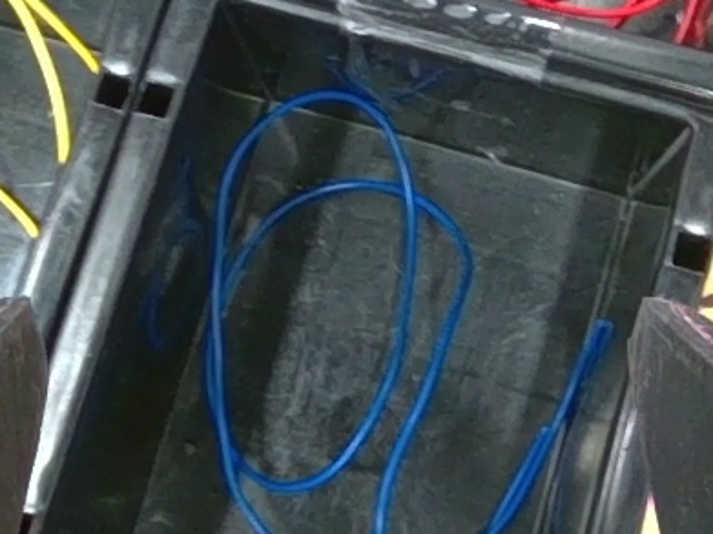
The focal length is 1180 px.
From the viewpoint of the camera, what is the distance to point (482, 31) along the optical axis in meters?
0.230

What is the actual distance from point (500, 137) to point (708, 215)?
72mm

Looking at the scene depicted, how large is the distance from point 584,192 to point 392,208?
0.050 m

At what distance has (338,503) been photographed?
0.302 meters

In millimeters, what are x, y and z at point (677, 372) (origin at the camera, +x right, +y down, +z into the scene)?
(36, 12, 132)

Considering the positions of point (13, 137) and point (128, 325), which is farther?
point (13, 137)

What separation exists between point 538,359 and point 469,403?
0.069 ft

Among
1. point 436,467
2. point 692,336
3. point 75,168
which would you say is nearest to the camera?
point 692,336

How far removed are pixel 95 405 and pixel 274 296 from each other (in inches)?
3.12

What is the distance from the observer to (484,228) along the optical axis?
1.010ft

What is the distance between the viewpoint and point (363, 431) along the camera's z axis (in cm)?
29.6

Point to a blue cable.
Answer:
[405,310]

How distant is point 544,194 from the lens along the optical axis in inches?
12.12

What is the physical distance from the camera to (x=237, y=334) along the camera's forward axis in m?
0.309

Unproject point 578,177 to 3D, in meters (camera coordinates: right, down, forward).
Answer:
(0.057, -0.023, 0.301)

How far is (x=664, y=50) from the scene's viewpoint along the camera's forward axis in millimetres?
229

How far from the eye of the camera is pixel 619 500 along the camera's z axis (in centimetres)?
22.4
